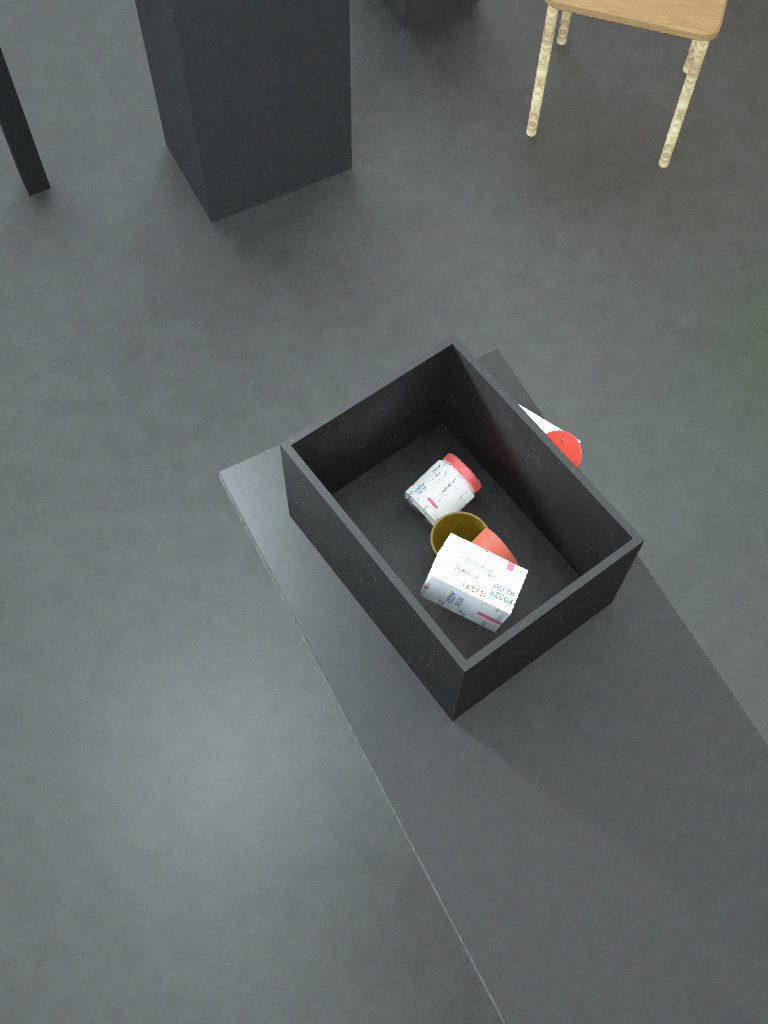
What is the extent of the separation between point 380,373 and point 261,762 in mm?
1014

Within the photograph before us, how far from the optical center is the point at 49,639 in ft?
8.27

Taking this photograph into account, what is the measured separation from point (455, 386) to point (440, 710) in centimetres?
47.4

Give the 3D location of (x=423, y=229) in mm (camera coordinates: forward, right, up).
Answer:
(3048, 106, 760)

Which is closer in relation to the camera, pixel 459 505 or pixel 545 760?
pixel 545 760

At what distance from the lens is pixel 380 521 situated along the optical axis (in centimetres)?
171.9

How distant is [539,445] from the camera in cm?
155.1

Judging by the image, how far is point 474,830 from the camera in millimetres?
1523

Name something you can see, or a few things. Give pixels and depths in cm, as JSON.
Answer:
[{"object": "box", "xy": [474, 582], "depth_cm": 145.6}]

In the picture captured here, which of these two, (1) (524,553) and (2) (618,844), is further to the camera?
(1) (524,553)

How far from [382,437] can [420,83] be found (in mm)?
1955

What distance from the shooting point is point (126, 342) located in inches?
113.14

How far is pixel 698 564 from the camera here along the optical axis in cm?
262.3

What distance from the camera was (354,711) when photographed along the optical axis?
159.3cm

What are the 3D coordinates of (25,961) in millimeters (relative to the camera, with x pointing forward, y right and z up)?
(2226, -705, -884)

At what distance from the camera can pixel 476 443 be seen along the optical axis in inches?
68.21

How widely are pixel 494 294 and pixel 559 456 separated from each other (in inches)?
59.62
